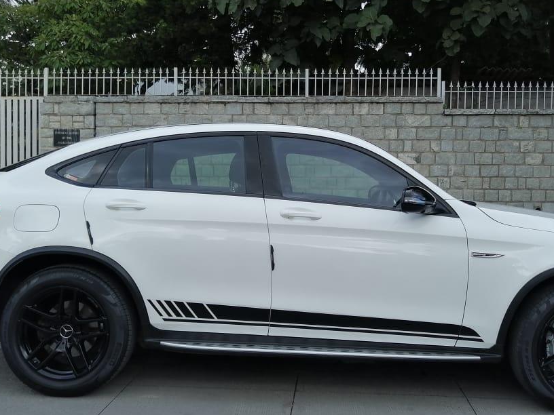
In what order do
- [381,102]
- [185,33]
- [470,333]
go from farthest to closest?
[185,33], [381,102], [470,333]

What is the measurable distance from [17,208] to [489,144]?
8.55 meters

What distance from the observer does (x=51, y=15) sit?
2108 cm

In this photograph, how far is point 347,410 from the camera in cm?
466

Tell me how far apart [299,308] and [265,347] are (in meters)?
0.32

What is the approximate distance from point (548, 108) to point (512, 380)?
7237 mm

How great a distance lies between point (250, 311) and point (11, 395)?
1660mm

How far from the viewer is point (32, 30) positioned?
937 inches

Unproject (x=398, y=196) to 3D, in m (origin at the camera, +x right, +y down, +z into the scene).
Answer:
(0.77, -0.07, 4.75)

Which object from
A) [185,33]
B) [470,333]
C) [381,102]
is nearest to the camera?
[470,333]

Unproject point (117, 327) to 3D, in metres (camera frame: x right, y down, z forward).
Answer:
(-0.98, 0.74, 4.66)

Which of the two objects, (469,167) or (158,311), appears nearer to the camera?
(158,311)

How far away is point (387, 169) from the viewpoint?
4824 mm

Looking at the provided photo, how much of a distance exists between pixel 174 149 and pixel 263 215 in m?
0.80

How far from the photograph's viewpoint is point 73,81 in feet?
44.7

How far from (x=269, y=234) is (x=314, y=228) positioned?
0.91 ft

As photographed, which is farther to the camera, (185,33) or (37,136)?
(185,33)

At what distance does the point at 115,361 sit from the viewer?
15.4 feet

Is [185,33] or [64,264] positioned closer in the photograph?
[64,264]

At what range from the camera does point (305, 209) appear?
4.62 m

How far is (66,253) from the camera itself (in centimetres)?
472

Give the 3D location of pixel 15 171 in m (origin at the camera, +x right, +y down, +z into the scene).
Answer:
(-1.71, -0.24, 4.93)

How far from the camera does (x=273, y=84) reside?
39.7ft
